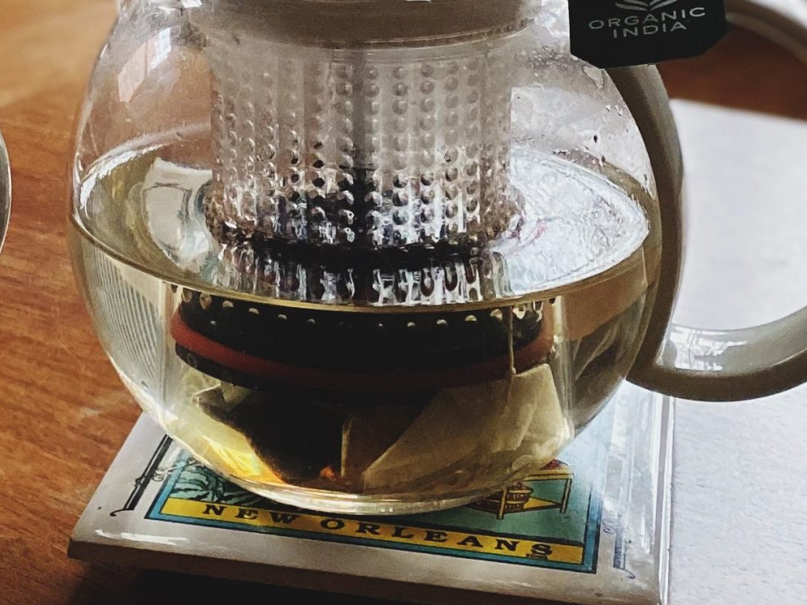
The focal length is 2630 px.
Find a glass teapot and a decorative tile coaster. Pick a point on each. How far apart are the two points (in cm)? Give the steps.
Glass teapot: pixel (409, 201), depth ~ 57.1 cm
Decorative tile coaster: pixel (425, 554), depth ~ 57.8 cm
Gap in the image plane ~ 7.8 cm
Depth gap = 57.8 - 57.1 = 0.7 cm
Straight-line distance = sqrt(gap in the image plane**2 + depth gap**2) = sqrt(7.8**2 + 0.7**2) = 7.8 cm
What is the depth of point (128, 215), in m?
0.606
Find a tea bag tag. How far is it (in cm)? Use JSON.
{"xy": [644, 6], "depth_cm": 54.3}
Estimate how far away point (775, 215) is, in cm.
78.3
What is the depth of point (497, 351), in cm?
56.6
